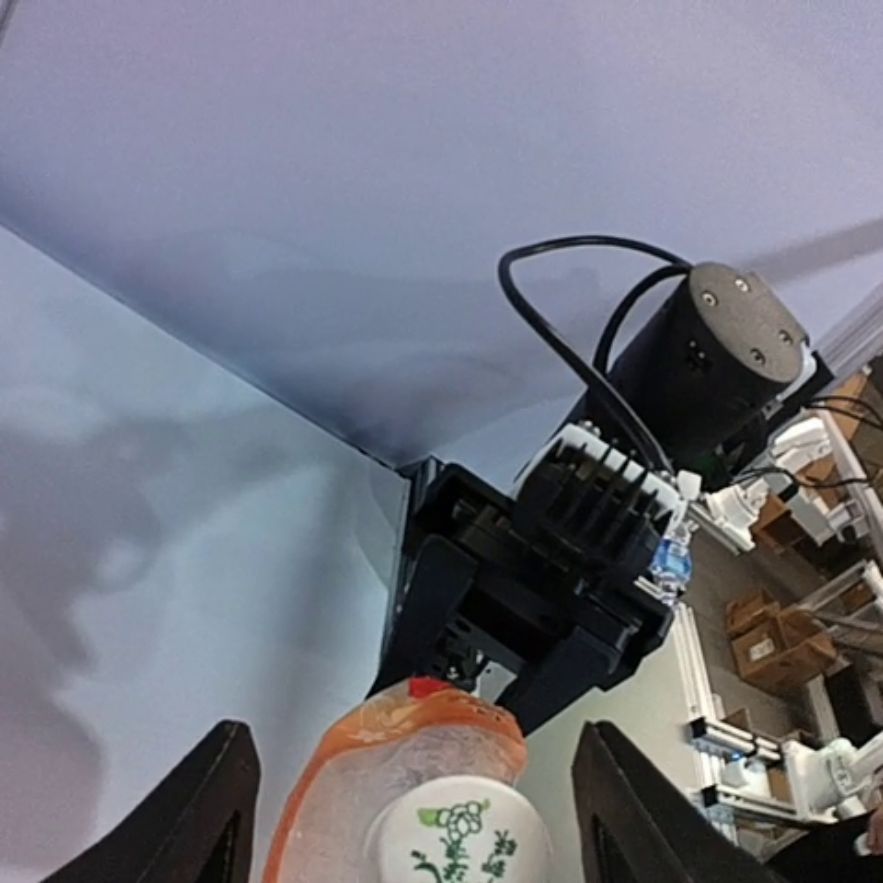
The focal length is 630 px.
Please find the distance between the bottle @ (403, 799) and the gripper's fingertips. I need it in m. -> 0.008
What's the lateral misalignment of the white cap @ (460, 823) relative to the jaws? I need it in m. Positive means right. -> 0.007
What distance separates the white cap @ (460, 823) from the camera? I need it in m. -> 0.085
